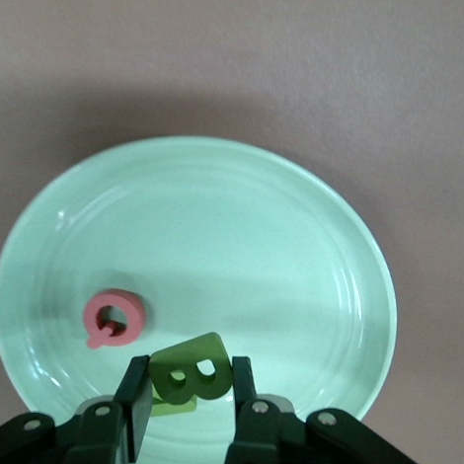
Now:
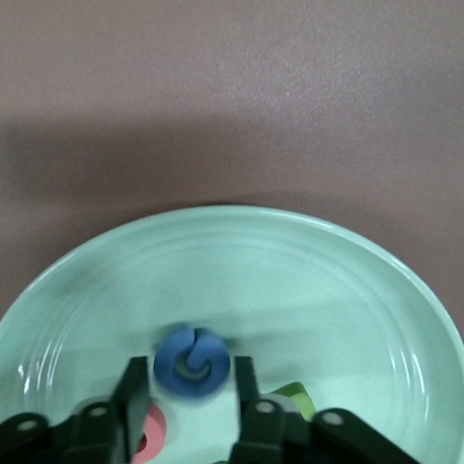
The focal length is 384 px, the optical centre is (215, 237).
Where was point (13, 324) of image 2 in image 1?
[49, 199]
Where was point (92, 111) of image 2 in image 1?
[151, 45]
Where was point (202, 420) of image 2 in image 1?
[176, 326]
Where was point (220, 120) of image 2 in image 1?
[252, 79]
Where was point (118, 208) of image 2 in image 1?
[152, 131]
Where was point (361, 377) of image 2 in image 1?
[313, 321]
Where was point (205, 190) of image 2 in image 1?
[226, 133]
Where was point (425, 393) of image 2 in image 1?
[360, 343]
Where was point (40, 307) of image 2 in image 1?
[73, 192]
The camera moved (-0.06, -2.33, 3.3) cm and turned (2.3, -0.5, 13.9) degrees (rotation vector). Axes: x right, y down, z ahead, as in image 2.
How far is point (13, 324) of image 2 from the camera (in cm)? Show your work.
In image 1: (49, 199)
Lens distortion: small
With the camera's turn undone = (49, 199) rotated by (-2.3, 0.5, -13.9) degrees = (51, 255)
Disparity in y = 255 - 324 = -69 px
Pixels from centre = 255 - 237 = 18 px
Depth = (focal length * move down - pixels from centre * move ahead) / disparity = (384 * (-2.33) - 18 * 3.3) / (-69) = (-894.72 - 59.4) / (-69) = -954.12 / (-69) = 13.8 cm
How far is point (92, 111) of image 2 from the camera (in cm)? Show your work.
In image 1: (151, 45)
Lens distortion: small
With the camera's turn undone = (151, 45) rotated by (-2.3, 0.5, -13.9) degrees = (114, 84)
Disparity in y = 84 - 111 = -27 px
Pixels from centre = 84 - 237 = -153 px
Depth = (focal length * move down - pixels from centre * move ahead) / disparity = (384 * (-2.33) - (-153) * 3.3) / (-27) = (-894.72 - (-504.9)) / (-27) = -389.82 / (-27) = 14.4 cm
